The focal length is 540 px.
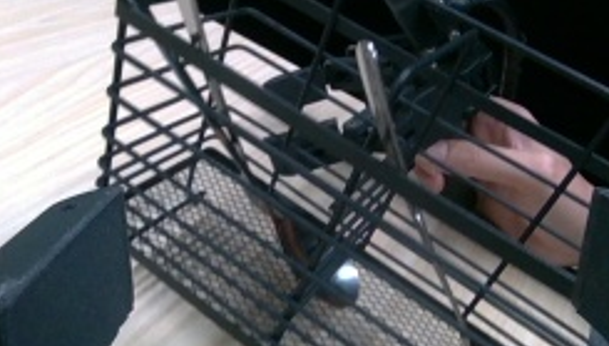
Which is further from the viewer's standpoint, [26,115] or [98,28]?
[98,28]

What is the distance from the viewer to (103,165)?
0.218m

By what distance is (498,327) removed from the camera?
28.4 cm

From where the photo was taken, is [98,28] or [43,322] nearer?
[43,322]

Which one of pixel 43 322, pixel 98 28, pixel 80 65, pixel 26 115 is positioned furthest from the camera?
pixel 98 28

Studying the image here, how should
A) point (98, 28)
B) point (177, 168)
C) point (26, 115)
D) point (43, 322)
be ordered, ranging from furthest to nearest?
point (98, 28) → point (26, 115) → point (177, 168) → point (43, 322)

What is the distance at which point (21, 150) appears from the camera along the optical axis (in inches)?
11.57

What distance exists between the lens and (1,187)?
0.885ft

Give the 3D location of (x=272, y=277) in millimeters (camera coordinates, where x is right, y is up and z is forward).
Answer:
(-16, -53, 272)

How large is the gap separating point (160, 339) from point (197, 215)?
3.15 inches

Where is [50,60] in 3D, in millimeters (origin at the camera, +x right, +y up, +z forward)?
(-173, 76, 368)

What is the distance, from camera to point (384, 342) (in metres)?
0.256

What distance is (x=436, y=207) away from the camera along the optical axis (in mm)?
137

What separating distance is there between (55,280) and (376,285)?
229 millimetres

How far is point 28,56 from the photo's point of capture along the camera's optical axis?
36.6cm

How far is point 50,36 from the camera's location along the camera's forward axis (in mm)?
392

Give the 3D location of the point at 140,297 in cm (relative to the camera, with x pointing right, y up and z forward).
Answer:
(-7.4, -5.6, 24.3)

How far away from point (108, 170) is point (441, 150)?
0.177m

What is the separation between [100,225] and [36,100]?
284 millimetres

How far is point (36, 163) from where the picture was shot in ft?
0.950

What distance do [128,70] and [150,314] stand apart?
209 millimetres

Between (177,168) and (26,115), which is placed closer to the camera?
(177,168)

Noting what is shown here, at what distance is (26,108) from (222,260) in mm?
159
